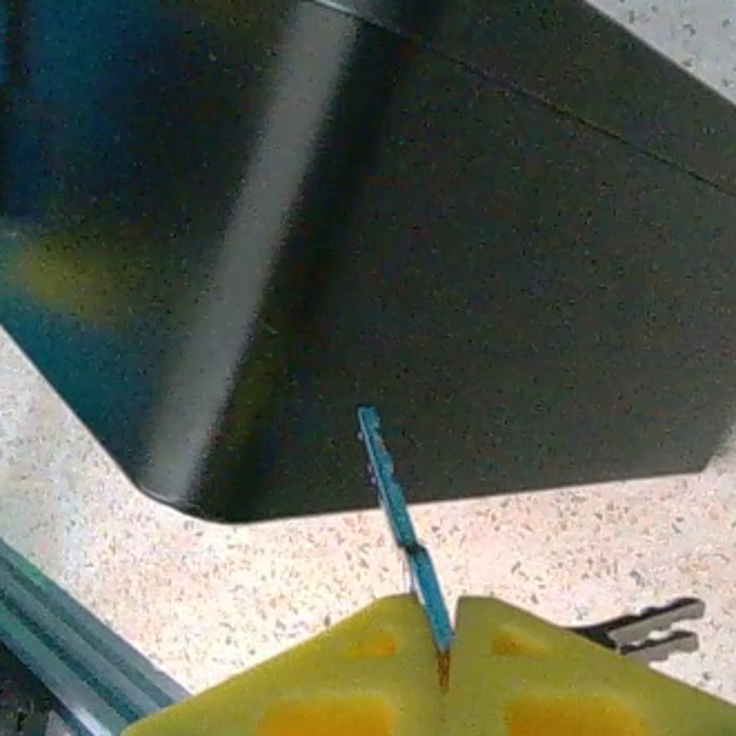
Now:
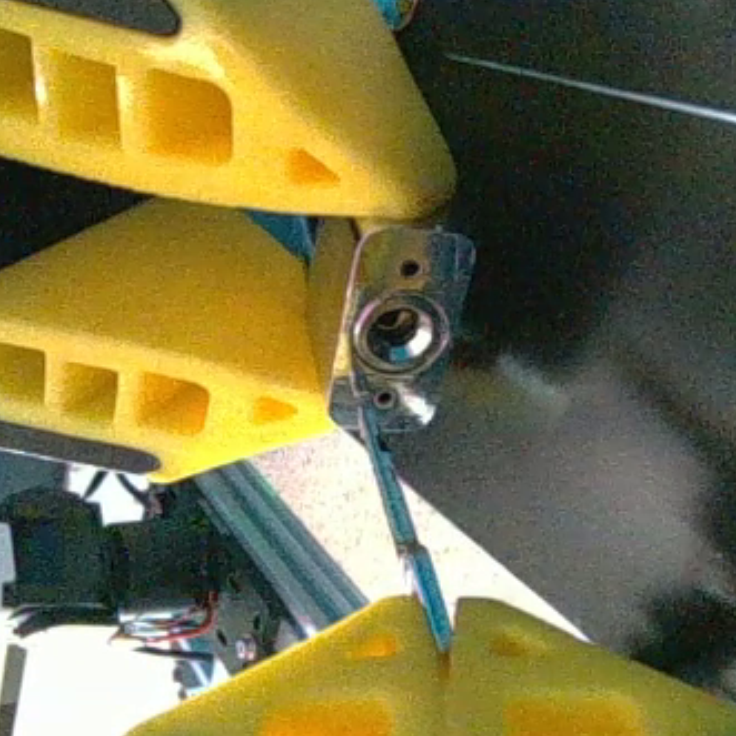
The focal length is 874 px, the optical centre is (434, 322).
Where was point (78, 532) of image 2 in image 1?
out of view
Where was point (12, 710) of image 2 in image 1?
out of view
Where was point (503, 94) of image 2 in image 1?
moved
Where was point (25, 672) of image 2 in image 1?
out of view
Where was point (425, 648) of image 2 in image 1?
on the gripper
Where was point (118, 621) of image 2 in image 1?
out of view
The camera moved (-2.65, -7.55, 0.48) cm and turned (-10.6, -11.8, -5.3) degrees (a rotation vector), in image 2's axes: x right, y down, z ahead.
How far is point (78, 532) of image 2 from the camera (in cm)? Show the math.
Match in image 1: out of view, so can't triangulate
Estimated depth ≈ 51.3 cm
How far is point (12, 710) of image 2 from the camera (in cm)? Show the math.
Match in image 1: out of view, so can't triangulate
Estimated depth ≈ 95.6 cm
